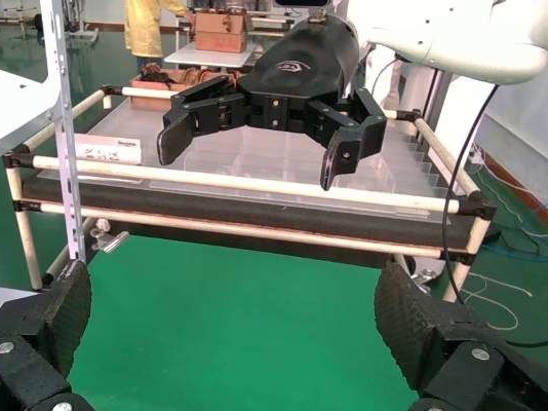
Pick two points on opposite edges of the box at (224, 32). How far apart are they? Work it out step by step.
Real size ≈ 39.8 cm
Edge pixels: (195, 30), (247, 34)
Apparent size = √((247 − 195)² + (34 − 30)²) = 52 px
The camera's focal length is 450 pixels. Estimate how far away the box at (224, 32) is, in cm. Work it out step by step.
Depth = focal length × real size / apparent size = 450 × 39.8 / 52 = 344.4 cm
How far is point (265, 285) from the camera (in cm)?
74.8
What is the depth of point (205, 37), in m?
3.403
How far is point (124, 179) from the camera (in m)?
1.071
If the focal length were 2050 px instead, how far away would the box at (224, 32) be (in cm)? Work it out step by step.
Depth = focal length × real size / apparent size = 2050 × 39.8 / 52 = 1569.0 cm
